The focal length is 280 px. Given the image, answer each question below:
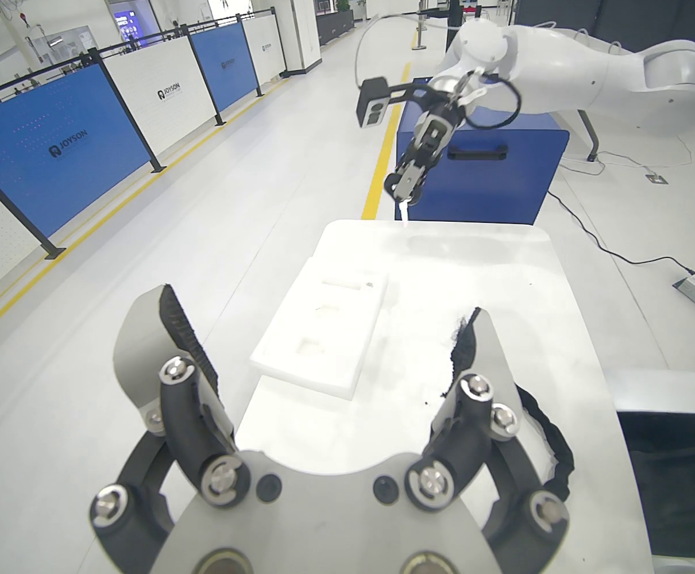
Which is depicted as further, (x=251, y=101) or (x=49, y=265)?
(x=251, y=101)

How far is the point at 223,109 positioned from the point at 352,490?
5.021 metres

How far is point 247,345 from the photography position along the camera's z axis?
130.4 cm

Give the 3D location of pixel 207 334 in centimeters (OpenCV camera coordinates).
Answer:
(-72.5, 24.6, 136.2)

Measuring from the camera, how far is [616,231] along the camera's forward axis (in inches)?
62.46

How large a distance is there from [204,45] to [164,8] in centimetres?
231.3

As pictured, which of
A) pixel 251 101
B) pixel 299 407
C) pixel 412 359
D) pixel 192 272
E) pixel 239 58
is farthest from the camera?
pixel 251 101

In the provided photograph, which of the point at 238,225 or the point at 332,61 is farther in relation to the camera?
the point at 332,61

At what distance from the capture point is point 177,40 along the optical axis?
296.5cm

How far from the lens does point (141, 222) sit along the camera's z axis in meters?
2.208

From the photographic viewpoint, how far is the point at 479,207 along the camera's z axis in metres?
0.806

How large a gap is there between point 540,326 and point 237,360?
117.0cm

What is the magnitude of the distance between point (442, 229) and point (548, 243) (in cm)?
25.6

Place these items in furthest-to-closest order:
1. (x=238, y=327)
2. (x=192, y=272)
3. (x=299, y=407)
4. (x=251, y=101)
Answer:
(x=251, y=101)
(x=192, y=272)
(x=238, y=327)
(x=299, y=407)

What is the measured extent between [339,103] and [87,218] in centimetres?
327.1

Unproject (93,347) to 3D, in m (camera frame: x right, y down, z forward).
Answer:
(-1.396, 0.329, 1.358)

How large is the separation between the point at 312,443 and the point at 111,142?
3.409 metres

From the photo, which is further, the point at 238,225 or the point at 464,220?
the point at 238,225

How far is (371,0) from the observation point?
18.883ft

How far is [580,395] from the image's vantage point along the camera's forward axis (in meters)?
0.445

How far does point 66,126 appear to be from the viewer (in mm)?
2023

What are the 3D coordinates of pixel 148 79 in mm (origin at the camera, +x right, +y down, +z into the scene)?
(-2128, -2244, 2714)

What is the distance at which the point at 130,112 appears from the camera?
8.457ft
